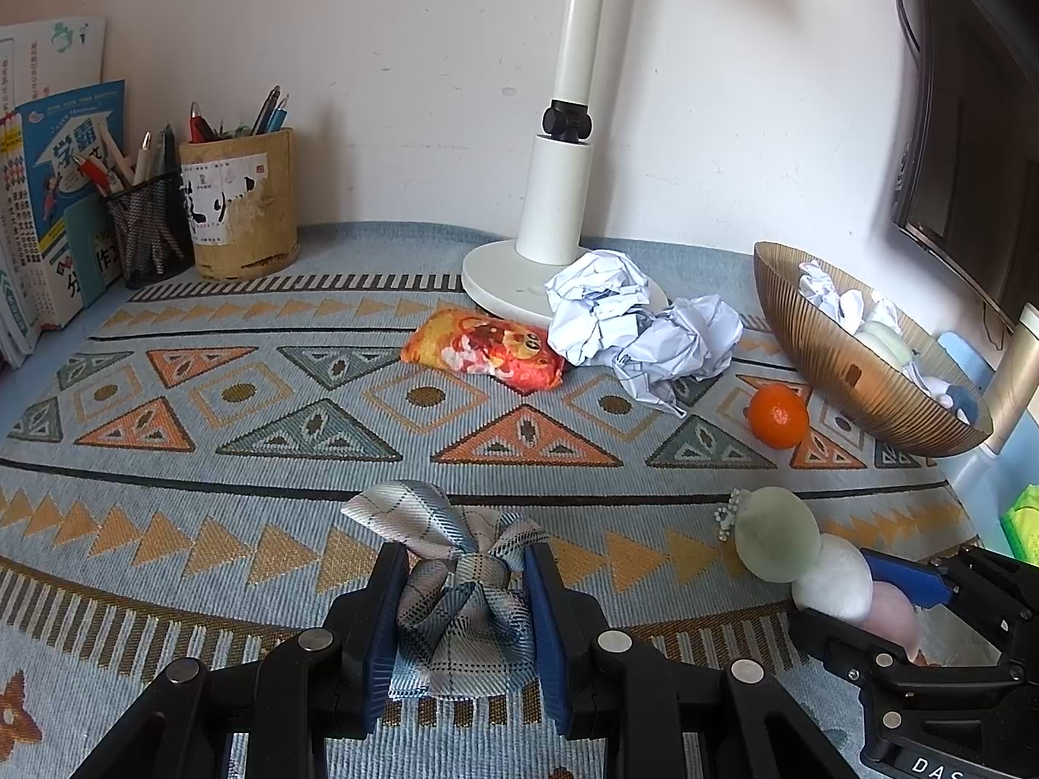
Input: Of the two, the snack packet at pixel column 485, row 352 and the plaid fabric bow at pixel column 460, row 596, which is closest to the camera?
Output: The plaid fabric bow is nearer.
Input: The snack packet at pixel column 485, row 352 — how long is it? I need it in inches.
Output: About 3.1 in.
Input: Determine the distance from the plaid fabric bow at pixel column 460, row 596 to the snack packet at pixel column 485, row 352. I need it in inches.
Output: It's about 5.8 in.
